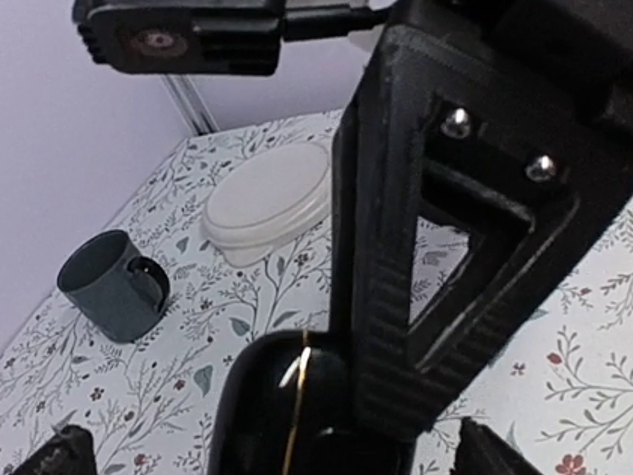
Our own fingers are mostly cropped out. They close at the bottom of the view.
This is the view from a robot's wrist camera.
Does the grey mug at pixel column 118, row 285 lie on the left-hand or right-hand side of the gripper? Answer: Left
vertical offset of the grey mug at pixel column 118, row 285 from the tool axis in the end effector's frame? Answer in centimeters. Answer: 19.0 centimeters down
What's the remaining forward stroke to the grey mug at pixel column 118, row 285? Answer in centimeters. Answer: About 32.1 centimeters
